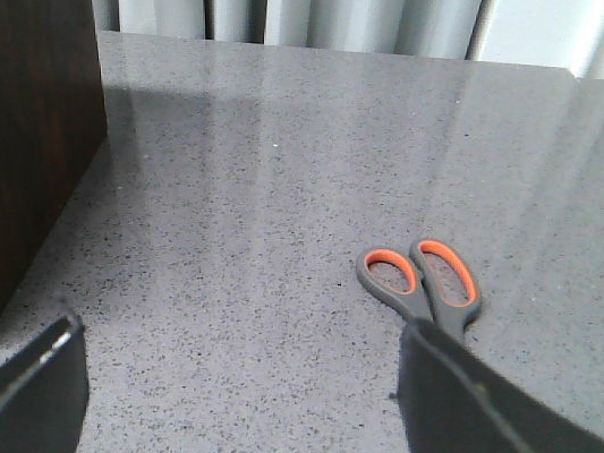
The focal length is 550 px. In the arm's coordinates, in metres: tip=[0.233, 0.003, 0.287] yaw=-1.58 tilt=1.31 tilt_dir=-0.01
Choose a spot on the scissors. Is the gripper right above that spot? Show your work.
Scissors: pixel (425, 301)
Spot straight below the gripper: below the image
Offset right in the image ≈ 0.112 m
Offset up in the image ≈ 0.173 m
Image right, in the arm's axes = (cos(yaw), sin(yaw)) = (cos(-1.58), sin(-1.58)) = (-0.009, -1.000)
Image up, in the arm's axes = (-sin(yaw), cos(yaw)) = (1.000, -0.009)
Move = offset right × image right + offset up × image up = 0.112 × (-0.009, -1.000) + 0.173 × (1.000, -0.009) = (0.172, -0.114) m
New position = tip + move = (0.233, 0.003) + (0.172, -0.114) = (0.405, -0.111) m
Length of the move = √(0.172² + (-0.114)²) = 0.206 m
Lined up (within 0.02 m)? 0.206 ≥ 0.02, so no
